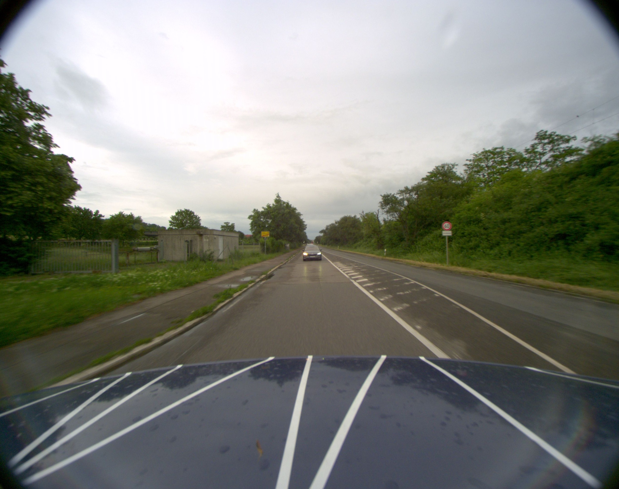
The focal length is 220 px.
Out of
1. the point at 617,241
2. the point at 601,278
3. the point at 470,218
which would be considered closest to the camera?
the point at 601,278

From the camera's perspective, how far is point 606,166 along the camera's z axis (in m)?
11.1

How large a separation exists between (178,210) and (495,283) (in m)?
89.8

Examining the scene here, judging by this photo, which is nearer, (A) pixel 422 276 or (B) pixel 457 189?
(A) pixel 422 276

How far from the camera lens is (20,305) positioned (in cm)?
504

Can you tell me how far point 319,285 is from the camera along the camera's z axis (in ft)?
28.9

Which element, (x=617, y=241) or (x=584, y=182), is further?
(x=584, y=182)

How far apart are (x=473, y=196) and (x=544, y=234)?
15609 mm

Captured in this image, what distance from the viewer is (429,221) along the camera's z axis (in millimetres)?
25582

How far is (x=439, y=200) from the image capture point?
23.1 metres

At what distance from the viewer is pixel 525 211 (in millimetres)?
13202

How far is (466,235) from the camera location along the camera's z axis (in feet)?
56.2

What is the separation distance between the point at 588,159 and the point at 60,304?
75.6ft

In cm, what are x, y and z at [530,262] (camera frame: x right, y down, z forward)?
(1045, 74, 1031)

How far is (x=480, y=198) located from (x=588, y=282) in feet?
47.1

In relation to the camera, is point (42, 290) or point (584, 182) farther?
point (584, 182)

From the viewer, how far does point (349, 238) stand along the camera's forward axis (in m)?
62.2

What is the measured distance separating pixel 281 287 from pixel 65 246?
485 inches

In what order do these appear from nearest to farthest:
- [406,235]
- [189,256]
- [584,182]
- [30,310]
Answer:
1. [30,310]
2. [584,182]
3. [189,256]
4. [406,235]

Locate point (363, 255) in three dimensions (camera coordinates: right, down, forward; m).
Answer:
(6.41, 1.06, 26.54)

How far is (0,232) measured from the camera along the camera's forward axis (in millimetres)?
10655

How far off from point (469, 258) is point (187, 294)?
56.1 ft

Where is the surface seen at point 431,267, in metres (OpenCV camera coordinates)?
(7.97, 1.37, 14.36)
